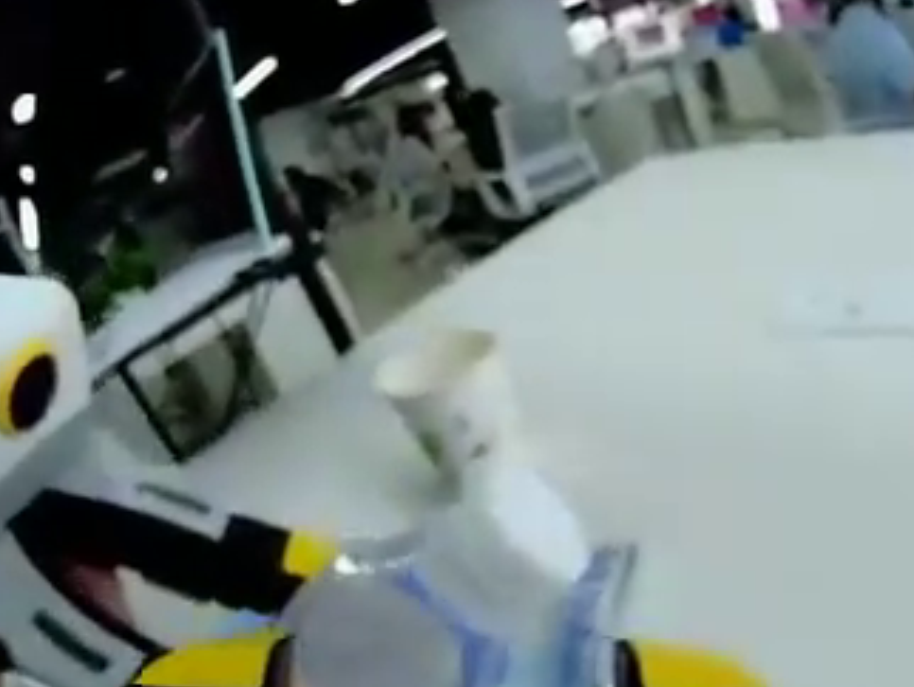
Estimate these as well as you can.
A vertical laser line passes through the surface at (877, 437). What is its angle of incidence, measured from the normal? 0°.
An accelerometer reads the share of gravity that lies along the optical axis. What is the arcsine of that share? 21°.
